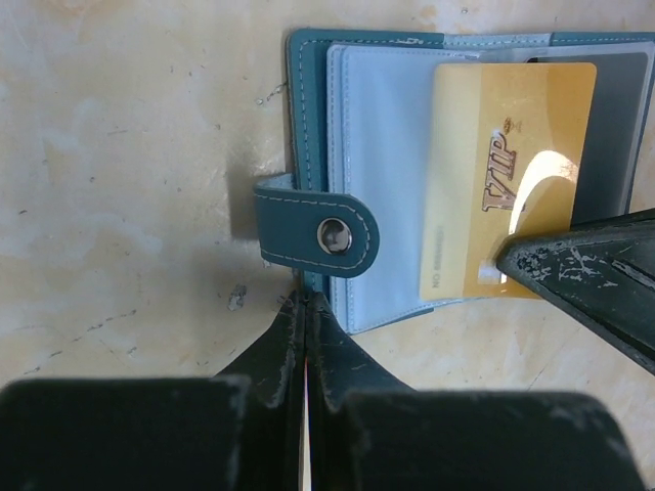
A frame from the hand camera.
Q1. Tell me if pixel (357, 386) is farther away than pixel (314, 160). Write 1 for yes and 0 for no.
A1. 0

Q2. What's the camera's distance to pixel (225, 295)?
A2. Roughly 13.9 centimetres.

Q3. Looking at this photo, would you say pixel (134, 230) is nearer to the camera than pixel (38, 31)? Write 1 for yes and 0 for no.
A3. 0

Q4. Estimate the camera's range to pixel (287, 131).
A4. Roughly 13.6 centimetres.

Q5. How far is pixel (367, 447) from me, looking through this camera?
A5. Roughly 3.2 centimetres.

